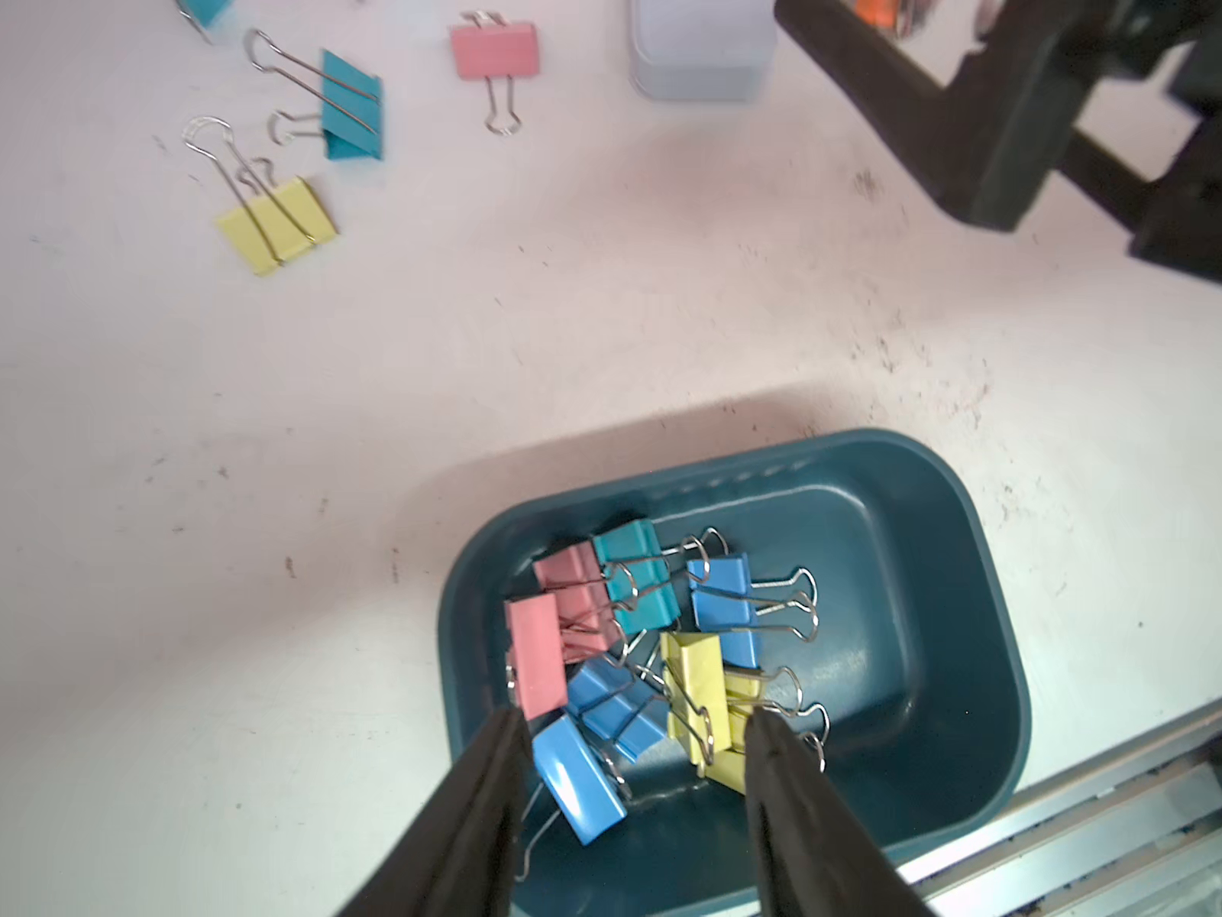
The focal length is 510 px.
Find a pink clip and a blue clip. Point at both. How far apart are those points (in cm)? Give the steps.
Pink clip: at (533, 657), depth ≈ 24.3 cm
Blue clip: at (569, 769), depth ≈ 23.5 cm
Gap in the image plane ≈ 4.8 cm
Depth gap = 24.3 - 23.5 = 0.8 cm
Straight-line distance = √(gap in the image plane² + depth gap²) = √(4.8² + 0.8²) = 4.9 cm
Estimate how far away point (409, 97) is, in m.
0.326
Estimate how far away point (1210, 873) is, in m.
0.269
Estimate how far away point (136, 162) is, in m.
0.311
